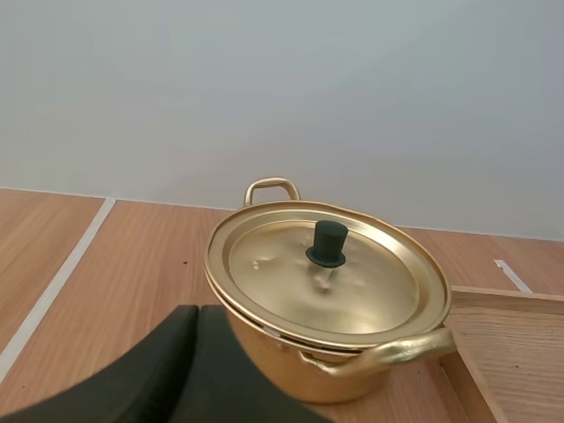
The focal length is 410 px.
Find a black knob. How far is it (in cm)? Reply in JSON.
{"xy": [325, 253], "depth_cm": 27.9}
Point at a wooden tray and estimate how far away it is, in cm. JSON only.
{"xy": [510, 372], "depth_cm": 30.1}
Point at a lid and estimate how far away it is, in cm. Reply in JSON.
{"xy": [323, 275], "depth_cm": 27.0}
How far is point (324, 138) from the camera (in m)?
0.454
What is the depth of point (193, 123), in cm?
44.9
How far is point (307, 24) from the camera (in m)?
0.397
